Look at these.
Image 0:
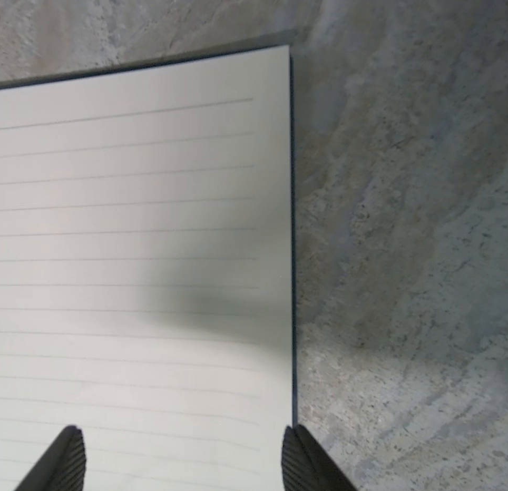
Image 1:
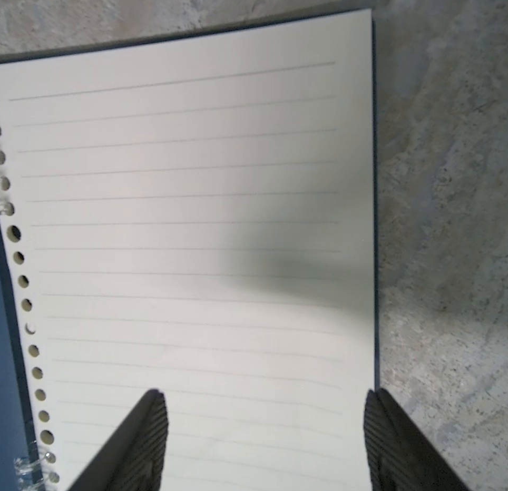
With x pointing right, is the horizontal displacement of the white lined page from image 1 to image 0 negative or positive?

negative

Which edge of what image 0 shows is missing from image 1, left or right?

right

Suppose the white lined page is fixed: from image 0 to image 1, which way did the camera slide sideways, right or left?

left

